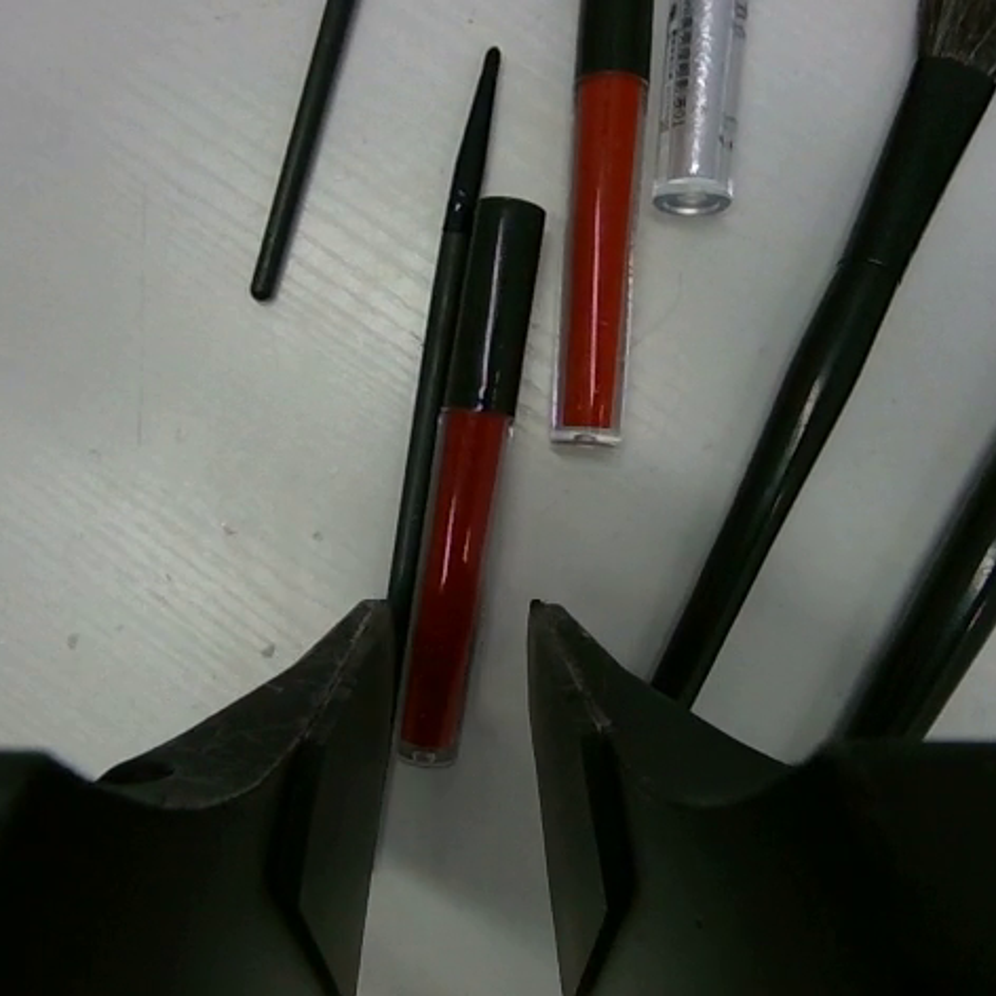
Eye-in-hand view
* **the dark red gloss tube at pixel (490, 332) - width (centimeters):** 1.1
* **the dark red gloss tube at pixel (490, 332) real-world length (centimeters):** 10.4
